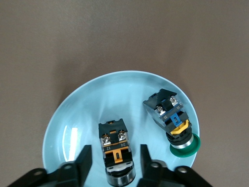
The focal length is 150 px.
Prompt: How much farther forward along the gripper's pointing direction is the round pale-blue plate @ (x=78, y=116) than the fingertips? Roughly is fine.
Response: 1cm

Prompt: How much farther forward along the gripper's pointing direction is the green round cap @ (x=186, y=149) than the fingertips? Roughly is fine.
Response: 1cm

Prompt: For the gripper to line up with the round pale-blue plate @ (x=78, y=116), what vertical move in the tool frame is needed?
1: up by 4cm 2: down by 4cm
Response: 1: up by 4cm

